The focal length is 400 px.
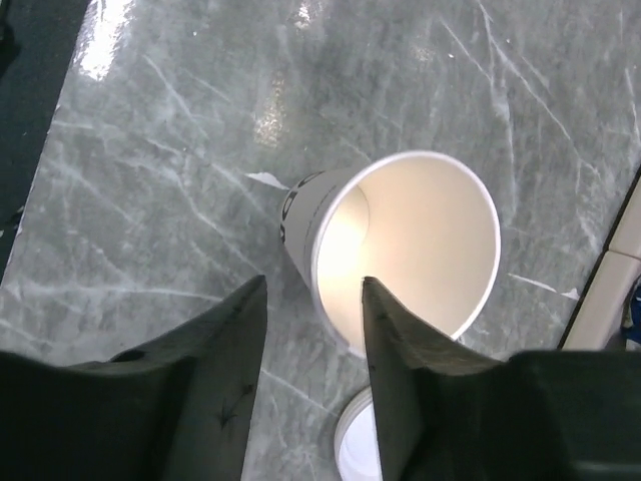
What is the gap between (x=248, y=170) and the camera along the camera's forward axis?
23.8 cm

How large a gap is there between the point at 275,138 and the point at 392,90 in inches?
3.33

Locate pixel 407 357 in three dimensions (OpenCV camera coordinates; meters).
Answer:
(0.015, 0.023, 0.076)

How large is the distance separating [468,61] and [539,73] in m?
0.066

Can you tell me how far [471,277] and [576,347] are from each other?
0.246m

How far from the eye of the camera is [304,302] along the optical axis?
268 mm

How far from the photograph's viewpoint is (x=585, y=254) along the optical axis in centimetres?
35.3

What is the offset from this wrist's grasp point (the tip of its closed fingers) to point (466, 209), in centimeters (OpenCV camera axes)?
(6.7, -3.1, 2.7)

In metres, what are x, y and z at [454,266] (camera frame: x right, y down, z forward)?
(0.061, 0.013, 0.189)

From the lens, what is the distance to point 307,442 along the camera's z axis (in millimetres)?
293

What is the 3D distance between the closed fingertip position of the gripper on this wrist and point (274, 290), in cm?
11.5

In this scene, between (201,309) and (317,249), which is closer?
(317,249)

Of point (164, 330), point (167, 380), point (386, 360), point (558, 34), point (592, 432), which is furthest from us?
point (558, 34)

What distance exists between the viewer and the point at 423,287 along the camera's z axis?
0.201 metres

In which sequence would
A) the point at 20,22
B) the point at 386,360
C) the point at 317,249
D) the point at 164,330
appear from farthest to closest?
1. the point at 164,330
2. the point at 20,22
3. the point at 317,249
4. the point at 386,360

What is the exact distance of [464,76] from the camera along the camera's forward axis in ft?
0.902

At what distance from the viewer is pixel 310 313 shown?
27.1 centimetres

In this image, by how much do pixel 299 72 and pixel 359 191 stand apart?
0.083m

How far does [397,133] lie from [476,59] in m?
0.080

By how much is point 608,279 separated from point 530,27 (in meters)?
0.224

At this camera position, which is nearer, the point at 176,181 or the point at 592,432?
the point at 592,432

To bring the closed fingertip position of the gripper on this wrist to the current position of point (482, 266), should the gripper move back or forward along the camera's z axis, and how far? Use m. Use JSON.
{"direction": "forward", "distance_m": 0.028}

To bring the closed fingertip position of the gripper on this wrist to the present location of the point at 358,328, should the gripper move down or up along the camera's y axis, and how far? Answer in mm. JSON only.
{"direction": "down", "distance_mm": 21}

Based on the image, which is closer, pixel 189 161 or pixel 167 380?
pixel 167 380

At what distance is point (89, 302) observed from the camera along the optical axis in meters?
0.223

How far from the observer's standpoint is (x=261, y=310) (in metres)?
0.141

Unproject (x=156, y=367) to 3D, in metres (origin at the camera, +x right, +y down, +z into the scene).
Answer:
(-0.029, 0.022, 0.067)
